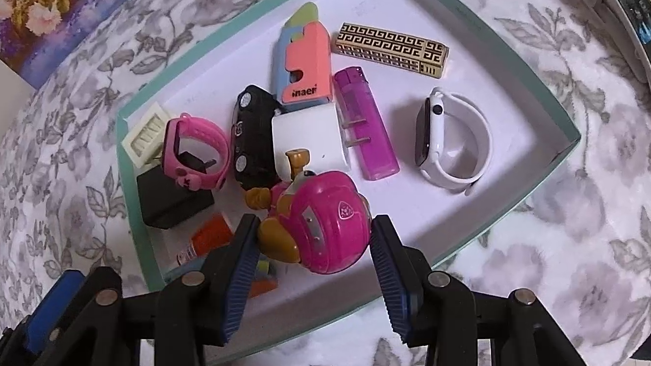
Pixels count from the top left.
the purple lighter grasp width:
21mm
